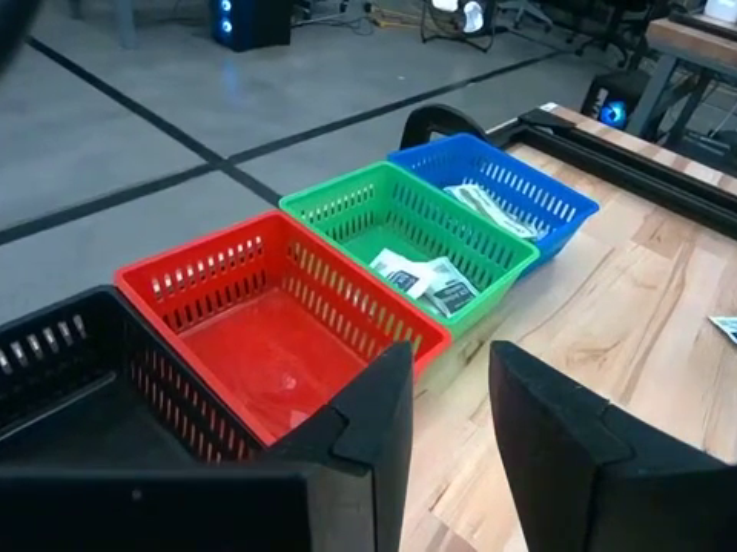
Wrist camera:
[INFO] camera range to the spot at [95, 206]: 1.8 metres
[INFO] sensor-to-spot at [63, 296] distance: 1.5 metres
[INFO] the spot at [105, 42] camera depth: 3.1 metres
